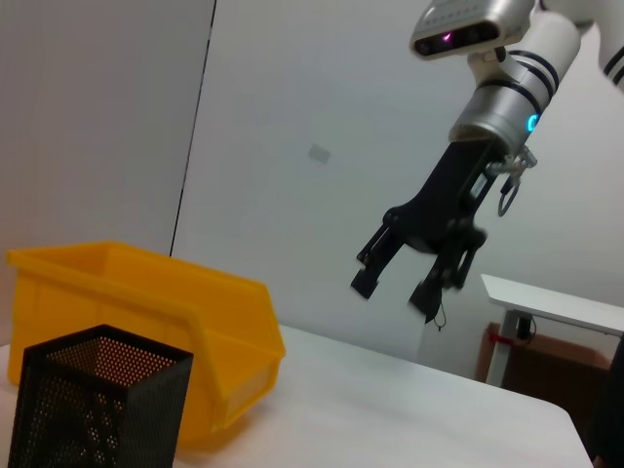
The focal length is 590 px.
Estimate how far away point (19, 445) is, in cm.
34.4
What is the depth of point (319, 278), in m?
0.89
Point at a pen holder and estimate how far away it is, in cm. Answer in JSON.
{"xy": [97, 400], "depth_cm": 32.8}
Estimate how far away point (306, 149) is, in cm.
86.6
